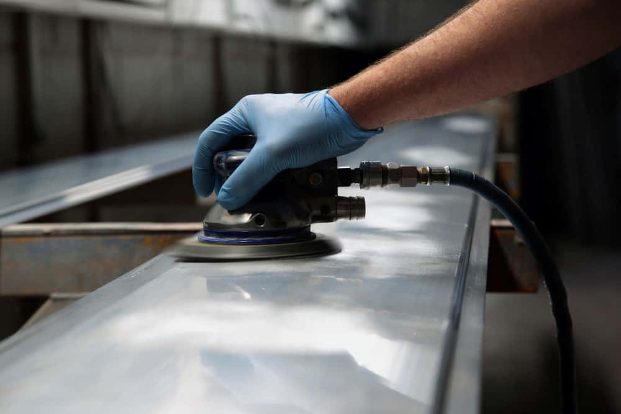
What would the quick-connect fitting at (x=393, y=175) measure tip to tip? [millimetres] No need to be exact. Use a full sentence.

The actual length of the quick-connect fitting at (x=393, y=175) is close to 99 millimetres.

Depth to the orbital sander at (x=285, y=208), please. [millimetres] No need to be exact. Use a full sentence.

Relative to the camera, the orbital sander at (x=285, y=208) sits at a depth of 924 millimetres.

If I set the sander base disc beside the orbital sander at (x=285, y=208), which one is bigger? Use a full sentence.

In actual size, the bigger of the orbital sander at (x=285, y=208) and the sander base disc is the orbital sander.

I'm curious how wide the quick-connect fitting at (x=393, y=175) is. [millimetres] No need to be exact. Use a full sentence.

To grasp the quick-connect fitting at (x=393, y=175), the gripper must open about 21 millimetres.

